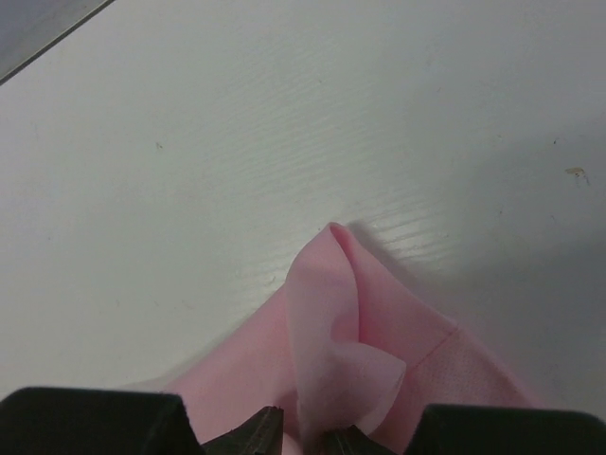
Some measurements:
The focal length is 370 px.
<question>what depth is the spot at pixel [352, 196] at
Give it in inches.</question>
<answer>It's 6.1 in away.</answer>
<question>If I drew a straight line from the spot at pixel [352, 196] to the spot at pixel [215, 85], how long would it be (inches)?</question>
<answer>Around 3.6 in, point to point.</answer>
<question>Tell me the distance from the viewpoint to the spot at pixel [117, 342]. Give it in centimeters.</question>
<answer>20.1 cm or so.</answer>
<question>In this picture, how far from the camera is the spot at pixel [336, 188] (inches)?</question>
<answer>Maybe 6.2 in.</answer>
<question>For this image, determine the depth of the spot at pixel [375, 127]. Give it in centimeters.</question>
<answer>It's roughly 15.1 cm from the lens.</answer>
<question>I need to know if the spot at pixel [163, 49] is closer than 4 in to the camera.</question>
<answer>No</answer>
